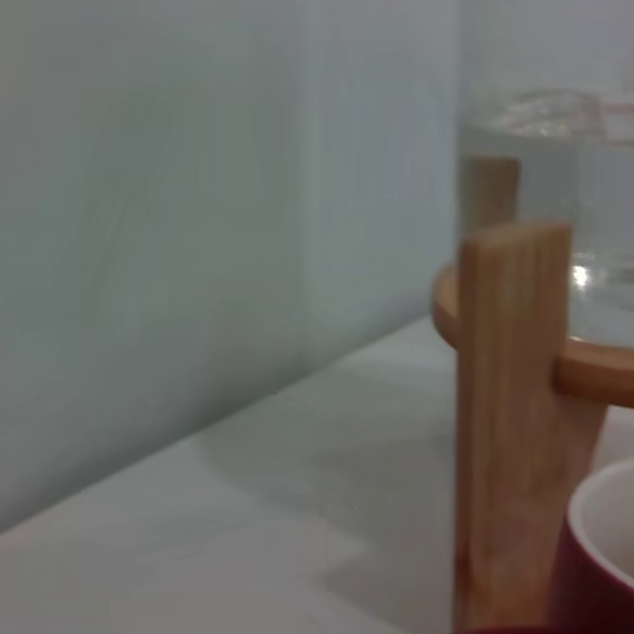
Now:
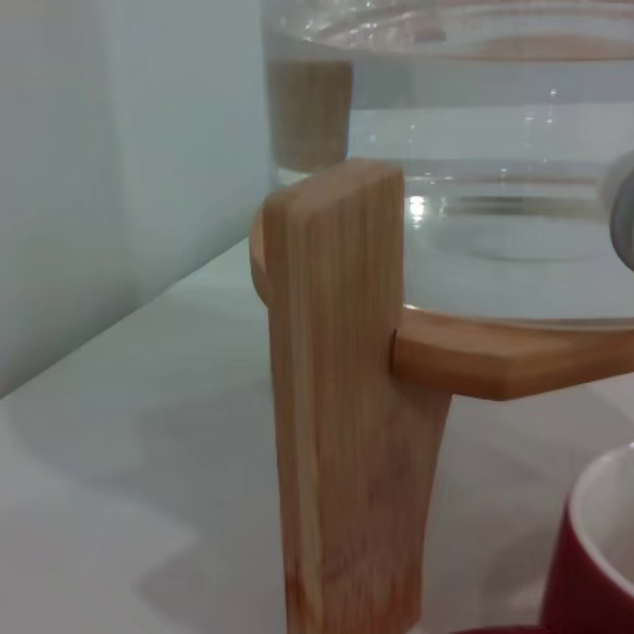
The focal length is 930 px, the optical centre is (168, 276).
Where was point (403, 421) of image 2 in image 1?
[562, 432]
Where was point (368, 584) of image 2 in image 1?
[526, 570]
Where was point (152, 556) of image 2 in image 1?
[333, 555]
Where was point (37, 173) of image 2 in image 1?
[242, 245]
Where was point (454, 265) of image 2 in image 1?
[609, 308]
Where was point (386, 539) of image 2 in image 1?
[544, 534]
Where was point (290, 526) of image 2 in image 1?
[464, 506]
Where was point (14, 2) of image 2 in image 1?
[240, 106]
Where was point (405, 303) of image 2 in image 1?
[567, 335]
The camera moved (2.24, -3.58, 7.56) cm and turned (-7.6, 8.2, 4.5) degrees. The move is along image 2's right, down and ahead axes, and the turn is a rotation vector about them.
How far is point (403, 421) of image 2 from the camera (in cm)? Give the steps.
In image 1: (562, 432)
Lens distortion: small
Corrected for the turn = (562, 432) rotated by (7.6, -8.2, -4.5) degrees = (415, 278)
Disparity in y = 278 - 421 = -143 px
Pixels from centre = 278 - 276 = 2 px
Depth = (focal length * move down - pixels from centre * move ahead) / disparity = (930 * (-3.58) - 2 * 7.56) / (-143) = (-3329.4 - 15.12) / (-143) = -3344.52 / (-143) = 23.4 cm
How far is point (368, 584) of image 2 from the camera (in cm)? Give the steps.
In image 1: (526, 570)
Lens distortion: small
Corrected for the turn = (526, 570) rotated by (7.6, -8.2, -4.5) degrees = (388, 408)
Disparity in y = 408 - 584 = -176 px
Pixels from centre = 408 - 276 = 132 px
Depth = (focal length * move down - pixels from centre * move ahead) / disparity = (930 * (-3.58) - 132 * 7.56) / (-176) = (-3329.4 - 997.92) / (-176) = -4327.32 / (-176) = 24.6 cm
